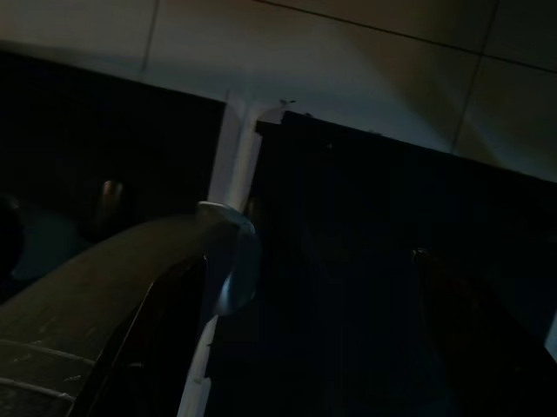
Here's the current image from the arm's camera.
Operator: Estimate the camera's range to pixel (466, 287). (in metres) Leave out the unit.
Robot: 0.084
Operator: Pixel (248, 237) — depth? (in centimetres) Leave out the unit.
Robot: 30.5
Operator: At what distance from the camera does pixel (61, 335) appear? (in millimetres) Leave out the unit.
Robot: 106
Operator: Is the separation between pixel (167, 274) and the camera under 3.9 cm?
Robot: no
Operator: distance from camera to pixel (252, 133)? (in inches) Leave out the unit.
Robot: 19.1
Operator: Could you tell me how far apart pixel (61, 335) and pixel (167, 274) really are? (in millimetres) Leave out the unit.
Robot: 45
